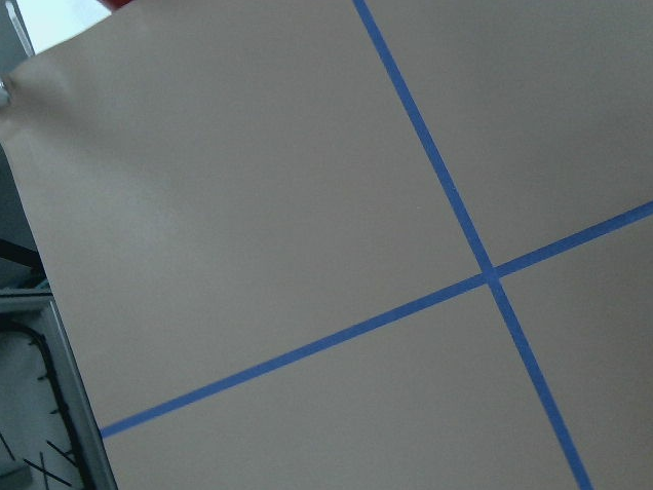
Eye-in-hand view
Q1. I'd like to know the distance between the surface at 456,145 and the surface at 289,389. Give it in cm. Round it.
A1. Looks like 26cm.

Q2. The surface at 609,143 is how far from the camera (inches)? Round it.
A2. It's 16in away.

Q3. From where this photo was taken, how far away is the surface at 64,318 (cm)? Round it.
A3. About 48cm.

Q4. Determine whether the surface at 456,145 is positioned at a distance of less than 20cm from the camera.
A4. No

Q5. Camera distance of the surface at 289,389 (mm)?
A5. About 431mm from the camera.

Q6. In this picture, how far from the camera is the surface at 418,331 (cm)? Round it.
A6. Depth: 41cm.

